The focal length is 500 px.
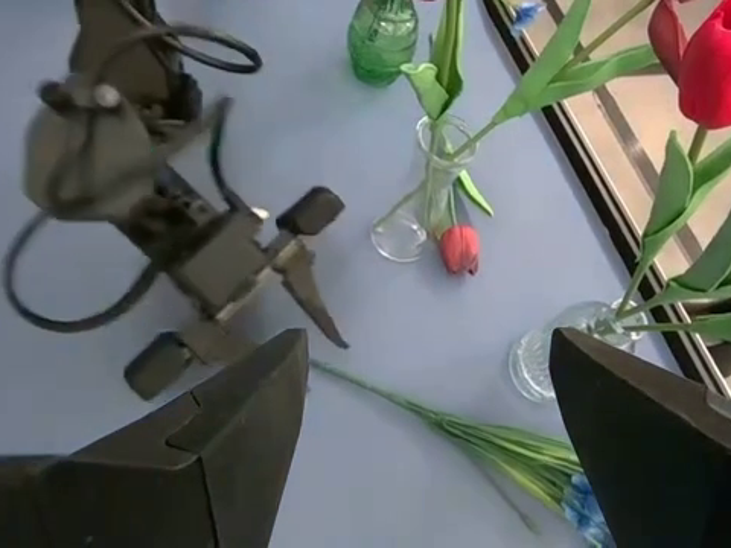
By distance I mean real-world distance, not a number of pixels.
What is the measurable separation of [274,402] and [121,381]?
0.340 metres

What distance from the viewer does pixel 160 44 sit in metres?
0.312

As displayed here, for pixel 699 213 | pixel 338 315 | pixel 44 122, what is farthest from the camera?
pixel 699 213

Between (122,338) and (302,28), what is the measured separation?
0.394 meters

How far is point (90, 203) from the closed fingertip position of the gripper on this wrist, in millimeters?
223

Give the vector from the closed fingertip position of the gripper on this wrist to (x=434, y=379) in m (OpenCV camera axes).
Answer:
(0.041, 0.071, 0.304)

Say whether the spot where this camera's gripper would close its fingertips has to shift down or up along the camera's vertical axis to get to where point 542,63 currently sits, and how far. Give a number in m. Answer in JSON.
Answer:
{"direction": "up", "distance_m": 0.139}

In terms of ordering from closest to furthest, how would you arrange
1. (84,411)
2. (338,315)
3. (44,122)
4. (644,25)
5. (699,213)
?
(44,122)
(84,411)
(338,315)
(699,213)
(644,25)

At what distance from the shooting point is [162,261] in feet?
1.046

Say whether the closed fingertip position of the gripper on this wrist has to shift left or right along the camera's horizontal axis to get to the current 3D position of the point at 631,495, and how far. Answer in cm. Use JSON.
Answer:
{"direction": "right", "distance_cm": 2.5}

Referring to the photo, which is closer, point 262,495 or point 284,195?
point 262,495

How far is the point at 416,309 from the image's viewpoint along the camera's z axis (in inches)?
17.24

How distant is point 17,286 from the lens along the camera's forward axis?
1.291ft

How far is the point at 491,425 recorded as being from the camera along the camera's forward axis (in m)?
0.402

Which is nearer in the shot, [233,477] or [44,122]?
[233,477]

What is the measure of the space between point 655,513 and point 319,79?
53.6 centimetres

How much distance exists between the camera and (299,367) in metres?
0.097

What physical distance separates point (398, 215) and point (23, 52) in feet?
1.294

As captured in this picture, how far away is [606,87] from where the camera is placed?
191.7 cm

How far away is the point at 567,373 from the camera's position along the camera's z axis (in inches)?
3.78

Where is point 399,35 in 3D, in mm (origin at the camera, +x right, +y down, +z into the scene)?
(35, -237, 487)

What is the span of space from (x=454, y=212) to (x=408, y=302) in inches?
4.31

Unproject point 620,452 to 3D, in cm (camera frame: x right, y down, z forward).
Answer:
(4.2, 2.9, 7.8)

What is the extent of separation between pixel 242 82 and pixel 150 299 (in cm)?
25.0

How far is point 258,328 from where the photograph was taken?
1.339 ft

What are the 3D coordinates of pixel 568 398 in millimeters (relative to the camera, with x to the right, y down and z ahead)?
(40, 24, 95)

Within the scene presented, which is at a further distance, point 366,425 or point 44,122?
point 366,425
